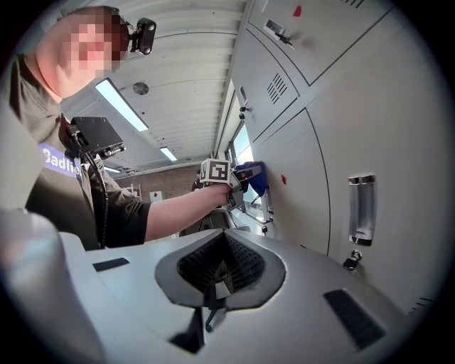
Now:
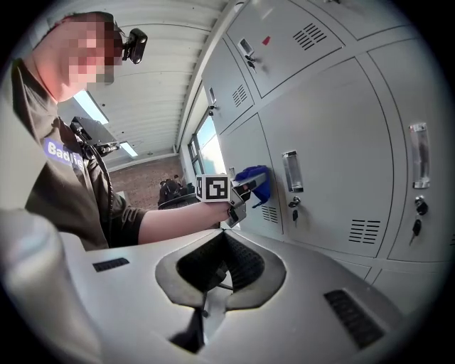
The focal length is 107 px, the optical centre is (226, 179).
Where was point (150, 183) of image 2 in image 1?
[187, 186]
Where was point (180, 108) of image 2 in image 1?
[216, 116]
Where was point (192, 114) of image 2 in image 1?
[228, 121]
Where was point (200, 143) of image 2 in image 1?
[236, 150]
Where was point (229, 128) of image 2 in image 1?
[265, 132]
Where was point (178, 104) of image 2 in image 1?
[214, 112]
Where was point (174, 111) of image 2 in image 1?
[211, 119]
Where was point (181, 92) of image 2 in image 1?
[216, 99]
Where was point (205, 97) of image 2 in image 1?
[240, 103]
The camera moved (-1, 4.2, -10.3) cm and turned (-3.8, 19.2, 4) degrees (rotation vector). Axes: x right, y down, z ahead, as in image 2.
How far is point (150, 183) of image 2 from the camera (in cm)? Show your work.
In image 1: (187, 186)
Lens distortion: too large to triangulate
Estimated depth ≈ 360.2 cm
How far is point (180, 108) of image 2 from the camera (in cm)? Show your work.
In image 1: (216, 116)
Lens distortion: too large to triangulate
Estimated depth ≈ 210.9 cm
